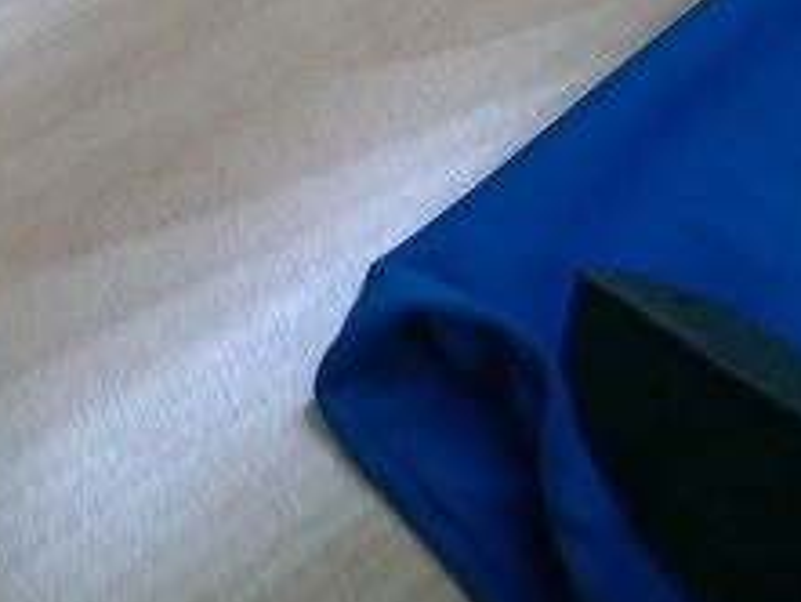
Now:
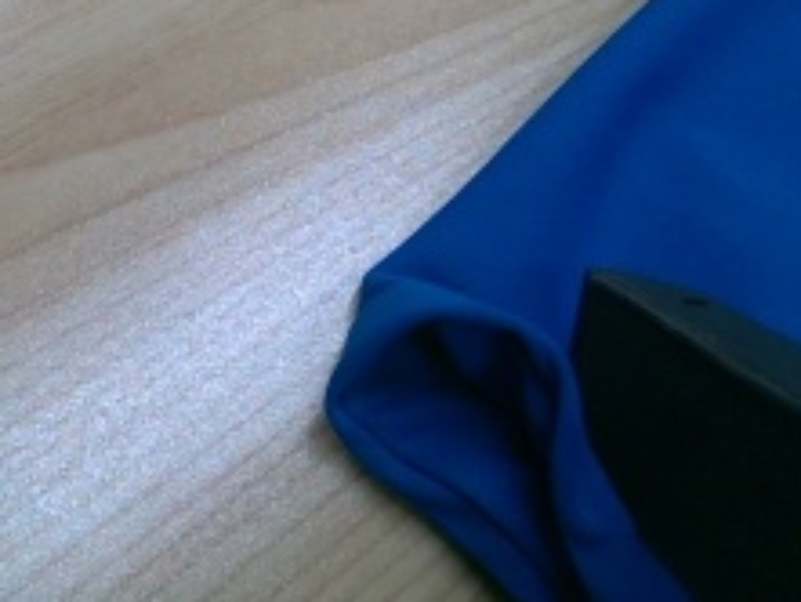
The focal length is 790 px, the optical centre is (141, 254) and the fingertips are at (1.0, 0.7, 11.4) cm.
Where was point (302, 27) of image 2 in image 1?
[353, 93]
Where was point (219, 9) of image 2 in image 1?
[266, 76]
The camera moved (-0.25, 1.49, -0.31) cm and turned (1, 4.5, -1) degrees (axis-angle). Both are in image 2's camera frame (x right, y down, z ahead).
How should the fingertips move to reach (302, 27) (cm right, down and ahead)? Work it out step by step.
In image 1: (353, 93)
Lens distortion: small
With the camera's turn undone = (353, 93) rotated by (-1, -4.5, 1) degrees = (290, 113)
Shift in y = 113 - 27 = 86 px
Pixels from centre = 113 - 254 = -141 px
Depth = (focal length * move down - pixels from centre * move ahead) / shift = (790 * 1.49 - (-141) * (-0.31)) / 86 = (1177.1 - 43.71) / 86 = 1133.39 / 86 = 13.2 cm
Right of the camera = (x - centre x) * depth / focal length = (302 - 141) * 13.2 / 790 = 2.7 cm
Down from the camera = (y - centre y) * depth / focal length = (27 - 254) * 13.2 / 790 = -3.8 cm
From the fingertips = (right, down, depth) - fingertips = (2.7, -3.8, 13.2) - (1.0, 0.7, 11.4) = (1.7, -4.5, 1.8) cm
Between the fingers? no
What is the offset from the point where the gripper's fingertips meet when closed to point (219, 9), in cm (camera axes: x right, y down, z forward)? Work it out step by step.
In image 1: (266, 76)
Lens distortion: small
With the camera's turn undone = (266, 76) rotated by (-1, -4.5, 1) degrees = (206, 94)
Shift in y = 94 - 9 = 85 px
Pixels from centre = 94 - 254 = -160 px
Depth = (focal length * move down - pixels from centre * move ahead) / shift = (790 * 1.49 - (-160) * (-0.31)) / 85 = (1177.1 - 49.6) / 85 = 1127.5 / 85 = 13.3 cm
Right of the camera = (x - centre x) * depth / focal length = (219 - 141) * 13.3 / 790 = 1.3 cm
Down from the camera = (y - centre y) * depth / focal length = (9 - 254) * 13.3 / 790 = -4.1 cm
From the fingertips = (right, down, depth) - fingertips = (1.3, -4.1, 13.3) - (1.0, 0.7, 11.4) = (0.3, -4.8, 1.9) cm
Between the fingers? no
